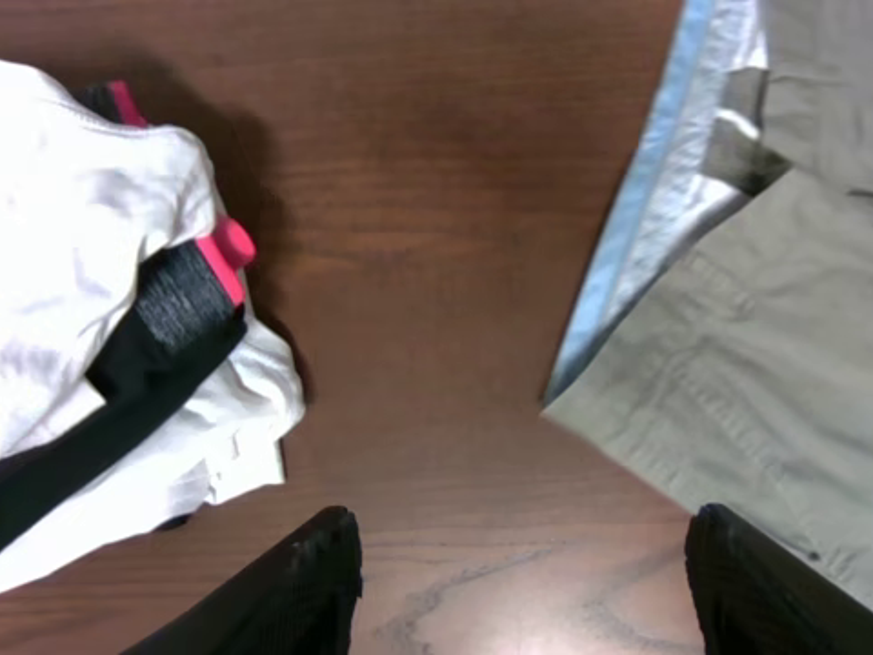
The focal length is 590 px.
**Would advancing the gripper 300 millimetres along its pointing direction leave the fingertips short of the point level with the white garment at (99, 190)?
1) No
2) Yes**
1

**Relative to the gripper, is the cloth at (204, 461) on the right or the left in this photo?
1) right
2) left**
2

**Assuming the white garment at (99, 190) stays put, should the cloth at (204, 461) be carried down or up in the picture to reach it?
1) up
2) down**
1

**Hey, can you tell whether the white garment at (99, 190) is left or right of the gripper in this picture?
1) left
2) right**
1

